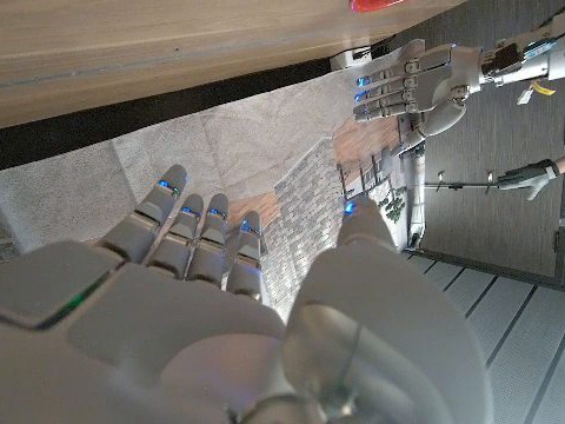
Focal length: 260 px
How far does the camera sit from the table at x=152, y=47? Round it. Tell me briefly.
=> About 35 centimeters from the camera.
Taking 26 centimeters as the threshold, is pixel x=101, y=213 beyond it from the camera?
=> Yes
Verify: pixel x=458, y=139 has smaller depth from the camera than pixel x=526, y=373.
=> No
